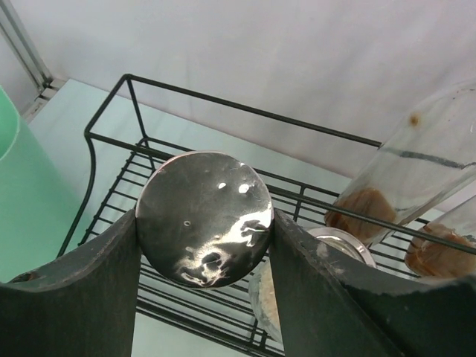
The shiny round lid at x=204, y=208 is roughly 5.4 cm across.
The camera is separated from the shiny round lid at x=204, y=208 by 12.4 cm.
